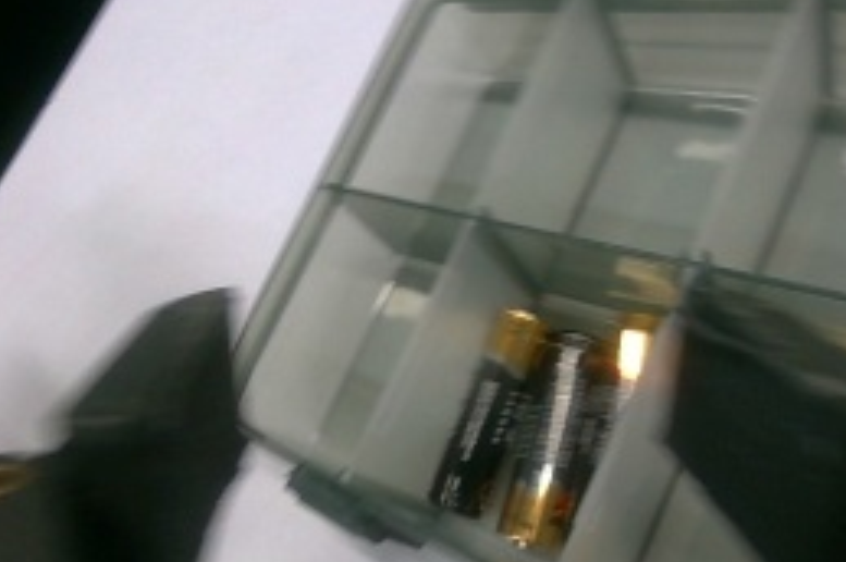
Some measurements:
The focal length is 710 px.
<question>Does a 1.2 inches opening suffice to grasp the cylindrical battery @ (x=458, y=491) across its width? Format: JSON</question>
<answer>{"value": true}</answer>
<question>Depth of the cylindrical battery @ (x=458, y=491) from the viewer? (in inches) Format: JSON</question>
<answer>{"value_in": 6.5}</answer>
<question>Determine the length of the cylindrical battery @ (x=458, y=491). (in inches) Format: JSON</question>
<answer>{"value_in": 1.9}</answer>
